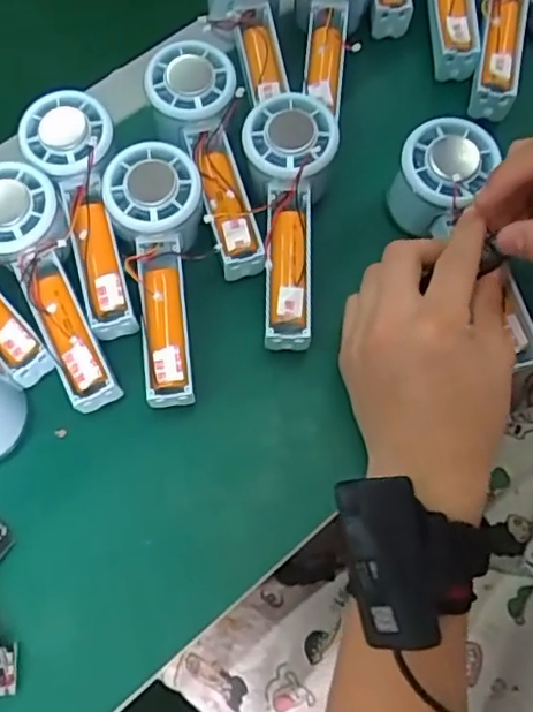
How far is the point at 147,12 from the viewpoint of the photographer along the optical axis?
814 mm

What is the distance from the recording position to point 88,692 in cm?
35.3

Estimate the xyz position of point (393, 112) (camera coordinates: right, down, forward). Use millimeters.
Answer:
(93, -179, 489)

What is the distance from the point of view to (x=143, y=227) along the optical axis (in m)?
0.381

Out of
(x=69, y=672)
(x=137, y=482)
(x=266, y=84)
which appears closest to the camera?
(x=69, y=672)

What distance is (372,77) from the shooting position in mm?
489

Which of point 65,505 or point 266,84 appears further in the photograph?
point 266,84

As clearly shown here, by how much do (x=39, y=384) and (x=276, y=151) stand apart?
0.654 feet

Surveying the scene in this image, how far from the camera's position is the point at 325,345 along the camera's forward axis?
1.378ft

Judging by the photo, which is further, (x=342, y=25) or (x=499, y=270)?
(x=342, y=25)

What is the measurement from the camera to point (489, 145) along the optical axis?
15.59 inches

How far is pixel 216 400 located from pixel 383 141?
0.232m

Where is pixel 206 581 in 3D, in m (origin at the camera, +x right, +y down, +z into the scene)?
(-0.033, 0.120, 0.375)

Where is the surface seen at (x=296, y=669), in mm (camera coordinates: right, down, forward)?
(20, 220, 500)

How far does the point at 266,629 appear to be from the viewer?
19.90 inches

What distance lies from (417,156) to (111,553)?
28.8 cm

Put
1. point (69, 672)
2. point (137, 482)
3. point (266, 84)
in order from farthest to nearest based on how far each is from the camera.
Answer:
point (266, 84)
point (137, 482)
point (69, 672)

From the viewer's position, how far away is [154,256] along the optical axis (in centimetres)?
39.8

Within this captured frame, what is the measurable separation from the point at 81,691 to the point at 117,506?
0.300 feet

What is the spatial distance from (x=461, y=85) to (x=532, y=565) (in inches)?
13.28

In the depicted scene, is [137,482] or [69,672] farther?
[137,482]

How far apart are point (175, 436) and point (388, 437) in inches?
4.99

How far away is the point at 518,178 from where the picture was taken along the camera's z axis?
33.8 centimetres
